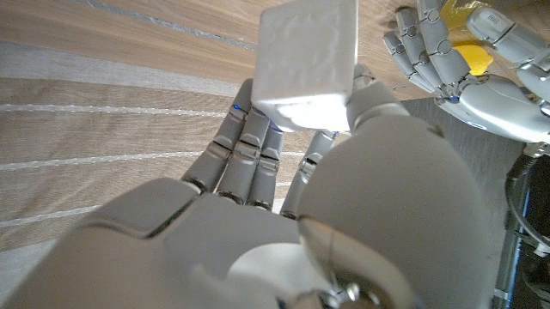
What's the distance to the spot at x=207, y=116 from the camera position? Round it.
Around 56cm.
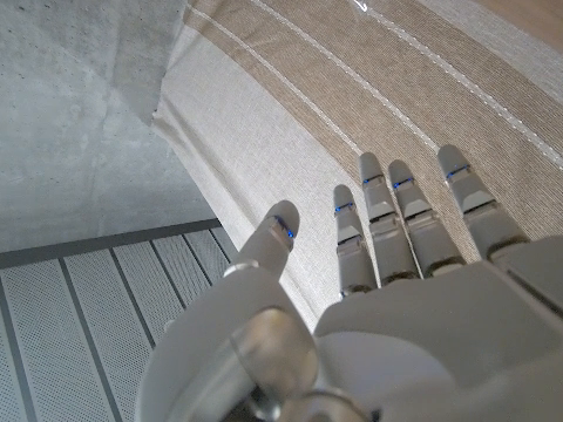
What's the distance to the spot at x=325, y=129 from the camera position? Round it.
Around 64cm.
